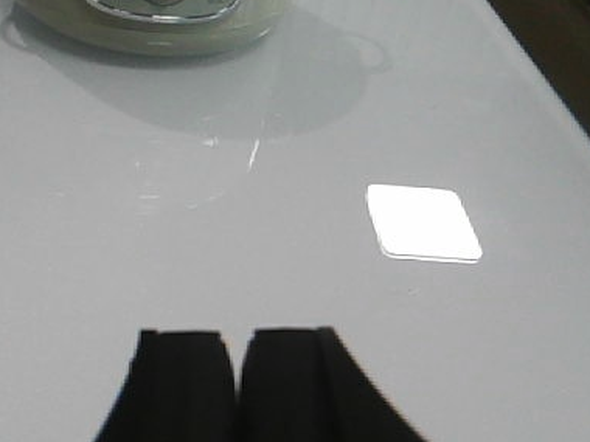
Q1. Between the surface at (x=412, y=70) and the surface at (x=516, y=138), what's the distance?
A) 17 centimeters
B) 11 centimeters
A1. B

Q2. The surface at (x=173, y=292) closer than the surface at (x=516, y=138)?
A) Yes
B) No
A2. A

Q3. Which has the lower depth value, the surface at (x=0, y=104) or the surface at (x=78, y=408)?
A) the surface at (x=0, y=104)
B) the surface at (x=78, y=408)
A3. B

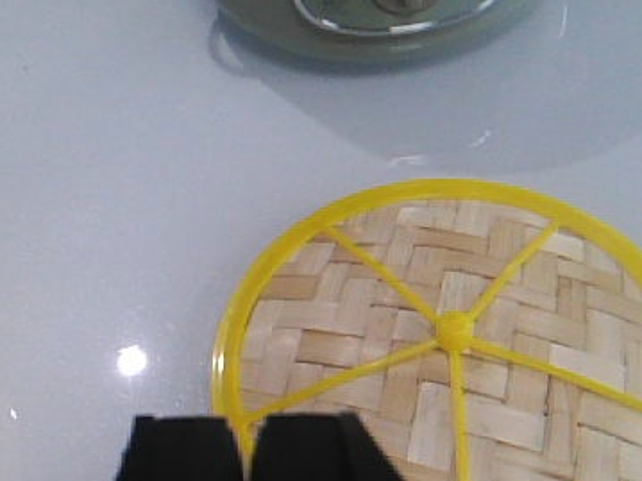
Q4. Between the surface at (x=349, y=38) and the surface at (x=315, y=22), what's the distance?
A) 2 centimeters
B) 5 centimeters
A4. A

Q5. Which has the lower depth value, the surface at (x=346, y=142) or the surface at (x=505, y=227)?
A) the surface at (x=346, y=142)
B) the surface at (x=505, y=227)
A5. B

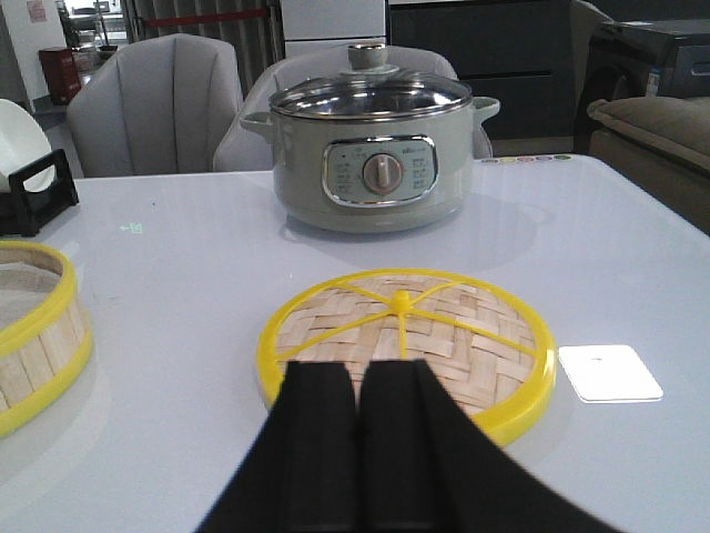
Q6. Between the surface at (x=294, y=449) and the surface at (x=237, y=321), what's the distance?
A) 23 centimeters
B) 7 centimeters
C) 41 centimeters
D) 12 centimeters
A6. C

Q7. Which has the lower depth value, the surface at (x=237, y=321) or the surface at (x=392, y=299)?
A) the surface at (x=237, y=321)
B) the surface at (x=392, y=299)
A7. B

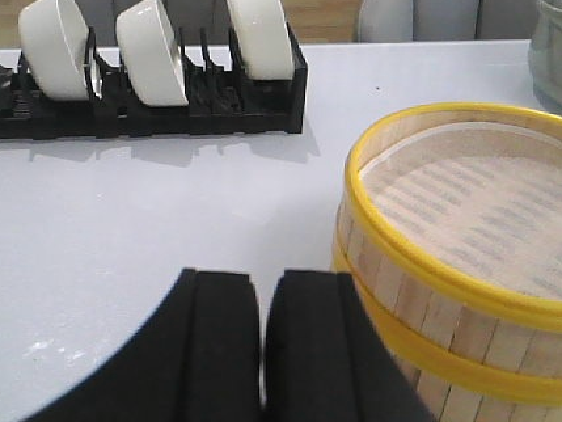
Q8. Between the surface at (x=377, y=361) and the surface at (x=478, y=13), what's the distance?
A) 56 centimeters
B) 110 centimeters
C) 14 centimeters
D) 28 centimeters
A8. B

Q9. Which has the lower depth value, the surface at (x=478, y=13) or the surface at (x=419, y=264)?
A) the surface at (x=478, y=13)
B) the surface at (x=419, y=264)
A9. B

